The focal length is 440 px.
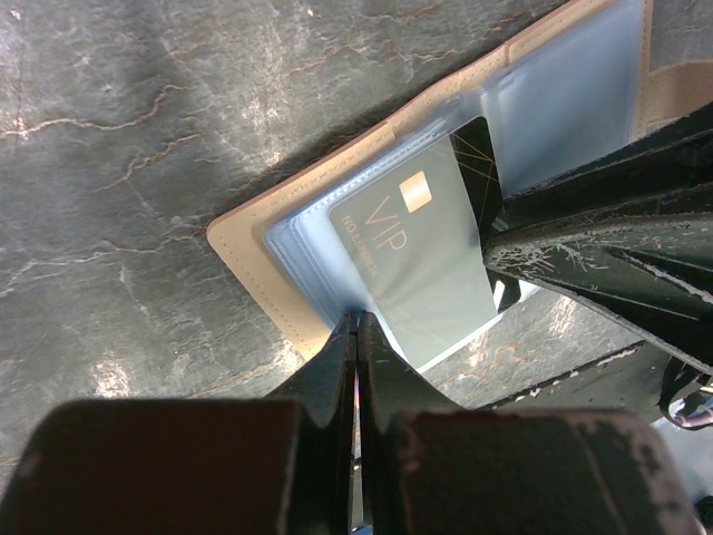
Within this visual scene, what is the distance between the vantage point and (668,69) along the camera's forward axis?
167 millimetres

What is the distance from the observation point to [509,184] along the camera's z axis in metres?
0.152

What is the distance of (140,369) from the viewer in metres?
0.130

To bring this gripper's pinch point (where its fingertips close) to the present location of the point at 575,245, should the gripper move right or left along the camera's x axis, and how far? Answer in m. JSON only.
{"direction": "right", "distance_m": 0.064}

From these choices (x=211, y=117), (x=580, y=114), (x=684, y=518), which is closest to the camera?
(x=684, y=518)

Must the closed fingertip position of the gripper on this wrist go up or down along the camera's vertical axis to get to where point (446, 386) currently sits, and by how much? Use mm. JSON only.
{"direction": "down", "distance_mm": 36}

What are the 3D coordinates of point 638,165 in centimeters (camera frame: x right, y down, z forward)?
(7.9, -2.9, 12.3)

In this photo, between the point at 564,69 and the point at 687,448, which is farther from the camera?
the point at 687,448

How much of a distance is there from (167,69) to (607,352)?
11.05 inches

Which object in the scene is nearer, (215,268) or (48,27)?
(48,27)

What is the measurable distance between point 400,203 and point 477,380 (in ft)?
0.402

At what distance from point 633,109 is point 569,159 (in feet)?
0.111

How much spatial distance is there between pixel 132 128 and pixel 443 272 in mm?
105

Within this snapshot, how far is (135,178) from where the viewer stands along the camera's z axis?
103 mm

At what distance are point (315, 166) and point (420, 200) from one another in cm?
3.5

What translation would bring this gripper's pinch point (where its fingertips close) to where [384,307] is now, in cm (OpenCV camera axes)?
(1.0, -0.6, 0.4)

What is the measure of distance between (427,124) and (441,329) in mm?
81

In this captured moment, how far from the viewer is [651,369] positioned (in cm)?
31.4

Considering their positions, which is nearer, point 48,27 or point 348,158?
point 48,27

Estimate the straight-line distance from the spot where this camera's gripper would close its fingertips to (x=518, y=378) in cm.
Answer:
12.9

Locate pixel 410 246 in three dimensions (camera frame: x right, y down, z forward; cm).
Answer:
(1.6, -0.7, 14.3)

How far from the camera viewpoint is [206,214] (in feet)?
0.379

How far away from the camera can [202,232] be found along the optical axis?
117 mm

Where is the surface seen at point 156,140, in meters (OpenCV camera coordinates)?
(-0.048, -0.030, 0.101)

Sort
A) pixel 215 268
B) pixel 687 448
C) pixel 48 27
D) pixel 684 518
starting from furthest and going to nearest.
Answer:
pixel 687 448, pixel 215 268, pixel 48 27, pixel 684 518

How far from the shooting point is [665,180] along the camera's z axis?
4.82 inches

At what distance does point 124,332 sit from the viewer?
12.2 cm
